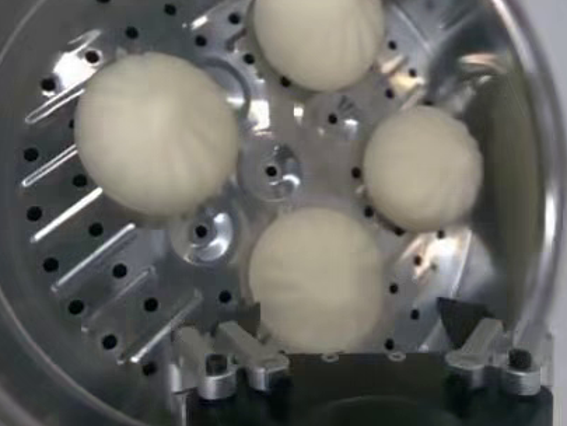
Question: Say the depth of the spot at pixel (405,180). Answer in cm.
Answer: It's about 24.8 centimeters away.

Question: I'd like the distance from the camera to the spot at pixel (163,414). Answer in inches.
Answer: About 9.3 inches.

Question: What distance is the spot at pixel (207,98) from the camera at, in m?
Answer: About 0.219 meters from the camera.

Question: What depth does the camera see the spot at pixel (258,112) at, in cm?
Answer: It's 26.7 centimeters away.

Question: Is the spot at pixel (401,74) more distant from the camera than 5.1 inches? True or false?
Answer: True.

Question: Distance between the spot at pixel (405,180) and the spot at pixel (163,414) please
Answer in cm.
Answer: About 17.2 centimeters apart.

